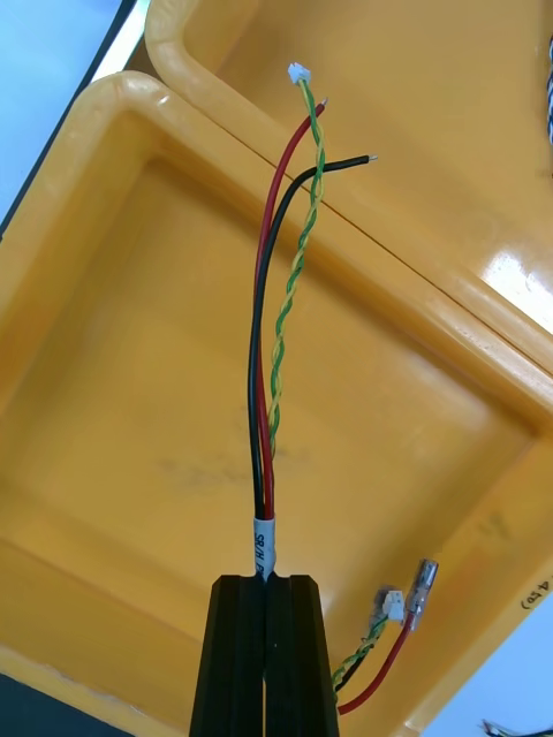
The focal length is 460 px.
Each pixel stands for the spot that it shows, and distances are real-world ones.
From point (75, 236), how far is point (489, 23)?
250 millimetres

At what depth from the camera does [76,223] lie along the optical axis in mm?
219

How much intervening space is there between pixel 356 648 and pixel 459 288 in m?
0.28

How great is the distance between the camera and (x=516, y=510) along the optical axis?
28.9 centimetres

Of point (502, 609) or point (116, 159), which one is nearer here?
point (116, 159)

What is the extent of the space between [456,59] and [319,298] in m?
0.15

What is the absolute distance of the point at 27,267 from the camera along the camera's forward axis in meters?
0.20

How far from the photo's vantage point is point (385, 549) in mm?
318

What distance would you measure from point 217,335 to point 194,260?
46 millimetres

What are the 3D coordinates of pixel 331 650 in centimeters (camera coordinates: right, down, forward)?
(4.8, 21.1, 33.6)

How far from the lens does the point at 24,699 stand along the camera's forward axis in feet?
1.03

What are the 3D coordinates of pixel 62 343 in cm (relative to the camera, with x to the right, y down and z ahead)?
(-12.4, -1.5, 27.5)

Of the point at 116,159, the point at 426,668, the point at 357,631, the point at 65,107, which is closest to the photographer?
the point at 116,159

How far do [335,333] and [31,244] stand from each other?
17.1 cm

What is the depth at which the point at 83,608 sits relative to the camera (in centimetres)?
29.8

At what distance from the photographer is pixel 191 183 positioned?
0.26 meters

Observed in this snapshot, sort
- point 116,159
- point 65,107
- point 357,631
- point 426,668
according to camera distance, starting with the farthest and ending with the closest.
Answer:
point 357,631, point 426,668, point 65,107, point 116,159

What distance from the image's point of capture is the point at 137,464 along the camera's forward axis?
0.969 feet

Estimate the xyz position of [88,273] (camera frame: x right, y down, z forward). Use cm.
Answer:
(-10.5, -5.6, 26.7)

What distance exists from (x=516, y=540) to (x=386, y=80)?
282mm

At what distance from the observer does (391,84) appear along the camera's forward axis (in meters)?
0.25

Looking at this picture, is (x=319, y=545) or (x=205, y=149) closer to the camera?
(x=205, y=149)

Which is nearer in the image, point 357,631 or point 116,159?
point 116,159
